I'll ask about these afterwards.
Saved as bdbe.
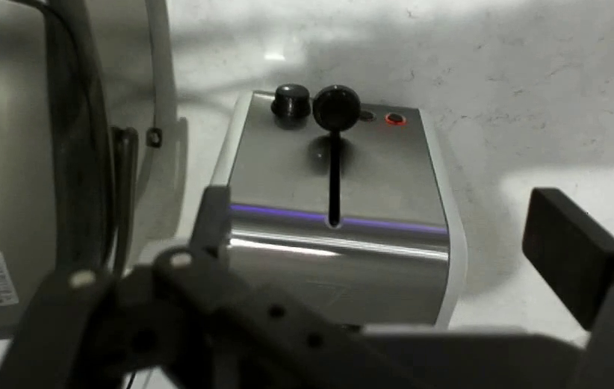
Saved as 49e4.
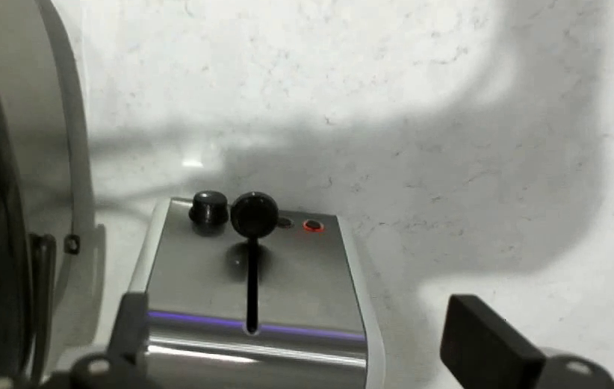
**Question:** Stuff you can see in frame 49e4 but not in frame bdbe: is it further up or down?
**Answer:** up

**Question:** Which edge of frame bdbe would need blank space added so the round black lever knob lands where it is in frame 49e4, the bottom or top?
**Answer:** top

